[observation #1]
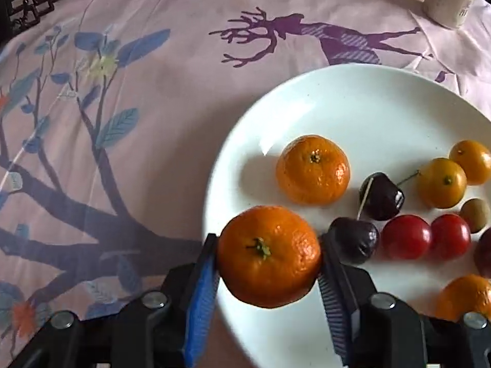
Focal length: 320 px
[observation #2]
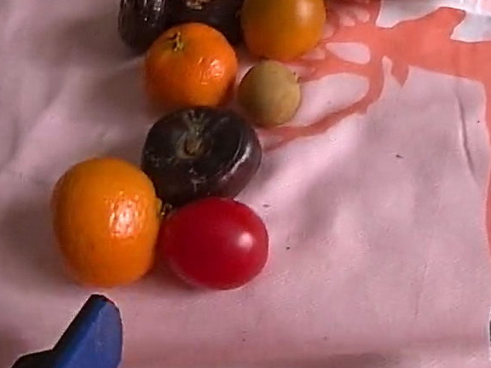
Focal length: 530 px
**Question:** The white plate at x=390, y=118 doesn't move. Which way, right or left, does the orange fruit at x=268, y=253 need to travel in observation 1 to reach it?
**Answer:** right

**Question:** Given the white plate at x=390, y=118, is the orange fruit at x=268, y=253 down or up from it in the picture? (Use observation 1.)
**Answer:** down

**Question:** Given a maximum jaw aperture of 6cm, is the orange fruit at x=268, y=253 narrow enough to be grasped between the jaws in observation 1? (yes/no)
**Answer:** Yes.

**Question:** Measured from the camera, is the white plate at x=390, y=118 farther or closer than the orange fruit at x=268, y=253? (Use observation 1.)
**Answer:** farther

